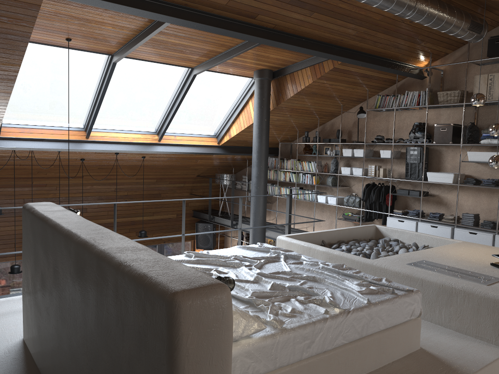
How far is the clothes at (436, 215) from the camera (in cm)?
665.3
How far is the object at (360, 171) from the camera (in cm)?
775.1
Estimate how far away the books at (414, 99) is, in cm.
690.6
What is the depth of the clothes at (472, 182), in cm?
623.4
